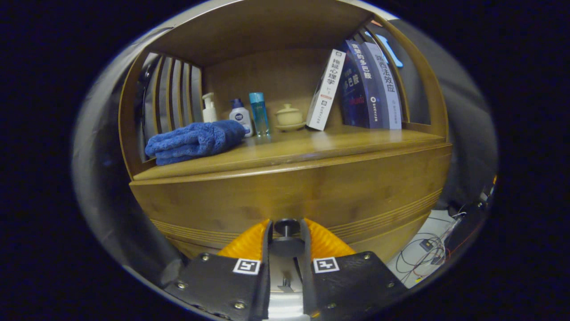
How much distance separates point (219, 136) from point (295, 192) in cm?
14.6

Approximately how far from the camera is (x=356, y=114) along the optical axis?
305mm

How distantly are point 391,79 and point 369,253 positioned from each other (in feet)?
1.082

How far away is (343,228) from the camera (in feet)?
0.467

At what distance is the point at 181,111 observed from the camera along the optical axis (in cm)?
29.7

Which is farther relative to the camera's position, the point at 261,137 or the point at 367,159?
the point at 261,137

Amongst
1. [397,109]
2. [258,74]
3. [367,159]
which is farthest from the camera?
[258,74]

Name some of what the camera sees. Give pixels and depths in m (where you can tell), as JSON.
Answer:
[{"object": "wooden tabletop", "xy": [321, 147], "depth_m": 0.147}, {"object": "saucer", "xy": [290, 127], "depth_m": 0.355}, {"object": "dark round drawer knob", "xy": [287, 228]}, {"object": "white pump bottle", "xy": [209, 108], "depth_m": 0.361}, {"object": "tall clear blue bottle", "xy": [258, 113]}, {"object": "folded blue towel", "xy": [193, 141], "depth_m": 0.183}]

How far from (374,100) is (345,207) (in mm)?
251

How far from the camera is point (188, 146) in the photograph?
0.605 feet

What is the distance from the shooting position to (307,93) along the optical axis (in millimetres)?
419

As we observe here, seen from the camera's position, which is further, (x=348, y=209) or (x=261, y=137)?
(x=261, y=137)

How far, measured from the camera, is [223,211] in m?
0.137

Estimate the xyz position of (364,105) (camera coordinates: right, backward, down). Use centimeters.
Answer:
(16.1, -25.1, -14.6)

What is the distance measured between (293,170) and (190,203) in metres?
0.126

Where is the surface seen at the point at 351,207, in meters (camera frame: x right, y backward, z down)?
(0.065, -0.135, 0.049)

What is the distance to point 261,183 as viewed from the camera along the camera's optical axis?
127mm

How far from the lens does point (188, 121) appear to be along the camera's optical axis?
1.097ft
